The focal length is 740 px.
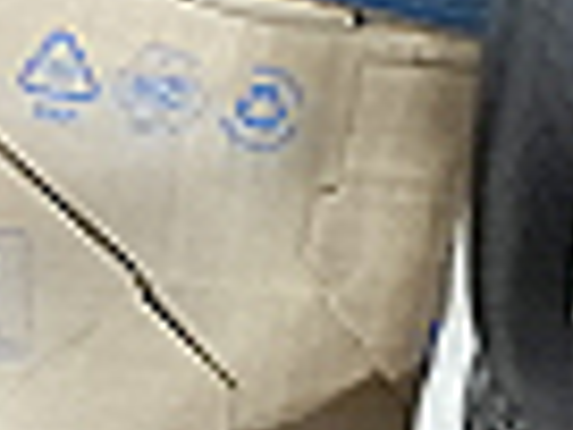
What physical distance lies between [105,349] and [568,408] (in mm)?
117

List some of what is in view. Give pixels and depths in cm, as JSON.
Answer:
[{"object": "creased brown paper carton", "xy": [130, 223], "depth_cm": 17.7}]

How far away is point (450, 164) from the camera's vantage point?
173 mm

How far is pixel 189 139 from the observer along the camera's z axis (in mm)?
170

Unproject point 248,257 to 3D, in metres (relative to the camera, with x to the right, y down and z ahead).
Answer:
(-0.008, 0.010, 0.181)

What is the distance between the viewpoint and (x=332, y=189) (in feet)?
0.576

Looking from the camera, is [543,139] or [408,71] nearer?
[543,139]

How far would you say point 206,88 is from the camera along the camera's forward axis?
0.547 feet

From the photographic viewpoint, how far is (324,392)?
0.197 meters

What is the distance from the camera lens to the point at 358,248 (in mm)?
180

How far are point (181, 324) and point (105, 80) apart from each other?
0.202 feet

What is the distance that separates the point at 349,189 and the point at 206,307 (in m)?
0.046

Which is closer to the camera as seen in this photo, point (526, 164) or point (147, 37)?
point (526, 164)

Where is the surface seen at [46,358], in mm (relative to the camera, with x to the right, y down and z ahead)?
(-56, 35, 189)

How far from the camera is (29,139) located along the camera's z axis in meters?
0.169

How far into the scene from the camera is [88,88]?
0.166m

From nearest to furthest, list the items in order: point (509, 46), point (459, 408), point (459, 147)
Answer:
1. point (509, 46)
2. point (459, 408)
3. point (459, 147)

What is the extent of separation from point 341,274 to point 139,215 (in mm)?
49
